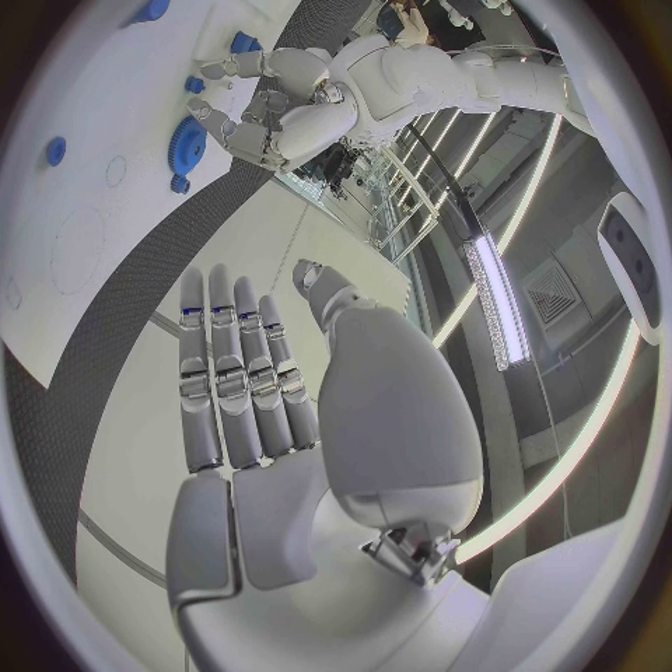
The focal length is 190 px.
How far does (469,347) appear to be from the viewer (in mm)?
1757

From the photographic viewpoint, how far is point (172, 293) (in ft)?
2.569

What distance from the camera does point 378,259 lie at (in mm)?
1226

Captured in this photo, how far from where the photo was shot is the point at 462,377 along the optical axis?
169.3 cm

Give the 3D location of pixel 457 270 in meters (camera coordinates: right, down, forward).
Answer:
(1.658, -0.670, 2.084)

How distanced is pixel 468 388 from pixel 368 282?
1434 mm

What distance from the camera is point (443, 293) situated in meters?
2.152

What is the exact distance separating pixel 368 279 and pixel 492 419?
5.288 feet

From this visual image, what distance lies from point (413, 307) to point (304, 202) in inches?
71.63

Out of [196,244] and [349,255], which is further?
[349,255]

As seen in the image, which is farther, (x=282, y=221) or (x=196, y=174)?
(x=282, y=221)

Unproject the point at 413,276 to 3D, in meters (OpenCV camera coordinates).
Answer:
(1.119, -0.626, 2.336)

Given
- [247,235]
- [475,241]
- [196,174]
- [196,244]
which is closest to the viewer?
[196,174]

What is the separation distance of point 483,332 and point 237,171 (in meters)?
2.238

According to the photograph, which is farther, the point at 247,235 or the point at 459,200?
the point at 247,235

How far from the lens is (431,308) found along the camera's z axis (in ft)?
7.034

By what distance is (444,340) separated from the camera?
185.6 centimetres

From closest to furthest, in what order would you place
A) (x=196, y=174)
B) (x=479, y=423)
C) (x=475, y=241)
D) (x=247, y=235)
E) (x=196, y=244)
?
1. (x=196, y=174)
2. (x=196, y=244)
3. (x=475, y=241)
4. (x=247, y=235)
5. (x=479, y=423)

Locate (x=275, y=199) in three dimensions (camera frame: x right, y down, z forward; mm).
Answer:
(-331, -655, 1001)

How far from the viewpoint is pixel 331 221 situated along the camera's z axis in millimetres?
1111

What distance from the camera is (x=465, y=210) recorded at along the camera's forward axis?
1.711 ft

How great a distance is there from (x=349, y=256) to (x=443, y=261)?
74.97 inches

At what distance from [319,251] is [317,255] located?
0.096 feet
